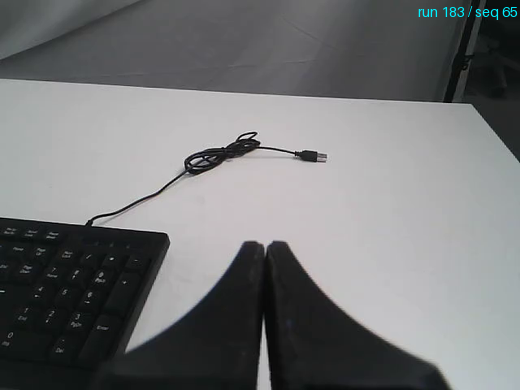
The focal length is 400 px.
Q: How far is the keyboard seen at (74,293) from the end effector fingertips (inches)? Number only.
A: 8.8
